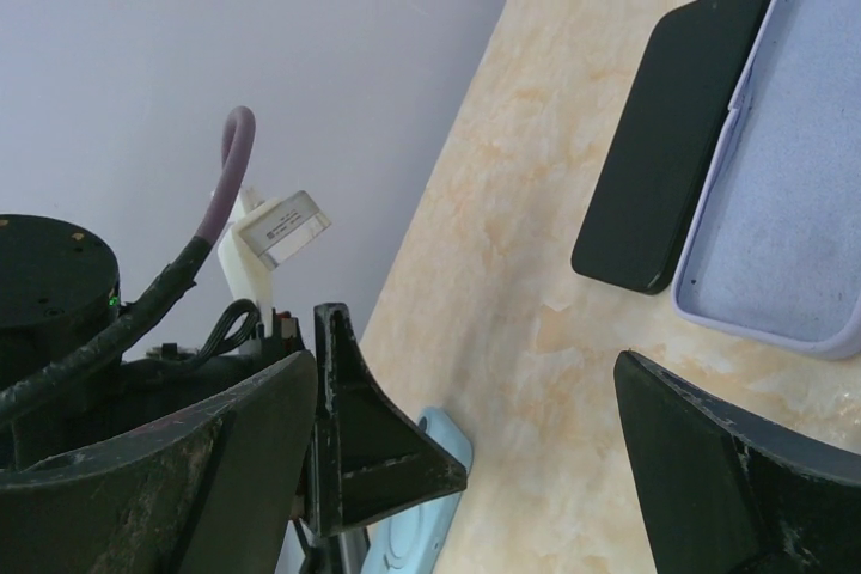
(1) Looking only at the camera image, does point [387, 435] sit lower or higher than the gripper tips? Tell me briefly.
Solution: In the camera image, point [387, 435] appears lower than the gripper tips.
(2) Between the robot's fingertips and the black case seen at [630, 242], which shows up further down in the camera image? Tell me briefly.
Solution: The robot's fingertips are further down in the camera image.
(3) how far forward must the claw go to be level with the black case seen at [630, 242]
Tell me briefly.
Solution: About 3.8 inches.
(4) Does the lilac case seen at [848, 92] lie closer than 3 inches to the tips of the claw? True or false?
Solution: False
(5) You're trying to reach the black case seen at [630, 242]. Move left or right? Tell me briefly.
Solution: I'd say right.
